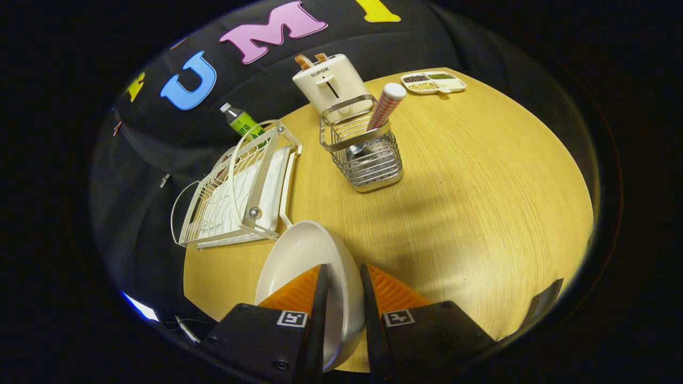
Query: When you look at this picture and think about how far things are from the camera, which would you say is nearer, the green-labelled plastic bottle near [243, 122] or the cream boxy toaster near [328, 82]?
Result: The cream boxy toaster
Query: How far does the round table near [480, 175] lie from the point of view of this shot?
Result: 0.159 m
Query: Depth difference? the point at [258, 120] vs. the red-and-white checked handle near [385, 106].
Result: 0.516 m
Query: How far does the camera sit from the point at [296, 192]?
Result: 0.285 m
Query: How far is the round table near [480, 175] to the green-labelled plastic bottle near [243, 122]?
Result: 0.515 m
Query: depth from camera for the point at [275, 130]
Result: 0.294 m
